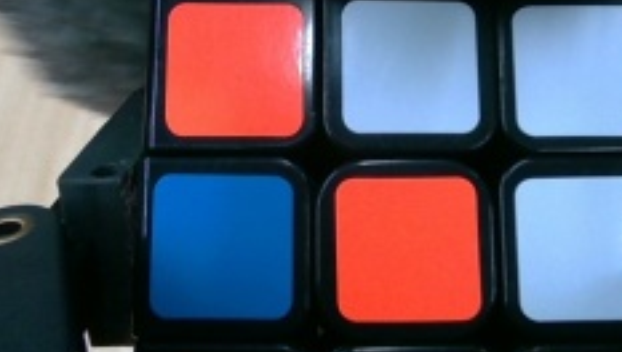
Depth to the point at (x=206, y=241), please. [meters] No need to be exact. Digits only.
0.07
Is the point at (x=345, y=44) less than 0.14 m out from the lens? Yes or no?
yes
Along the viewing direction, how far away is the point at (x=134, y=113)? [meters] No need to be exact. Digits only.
0.09
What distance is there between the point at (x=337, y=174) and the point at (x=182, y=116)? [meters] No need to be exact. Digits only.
0.02
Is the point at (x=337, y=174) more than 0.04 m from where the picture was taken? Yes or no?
yes
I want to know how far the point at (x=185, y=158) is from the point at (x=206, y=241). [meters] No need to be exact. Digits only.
0.01
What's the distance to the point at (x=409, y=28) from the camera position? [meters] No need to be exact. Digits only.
0.08
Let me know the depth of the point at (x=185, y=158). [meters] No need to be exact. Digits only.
0.08
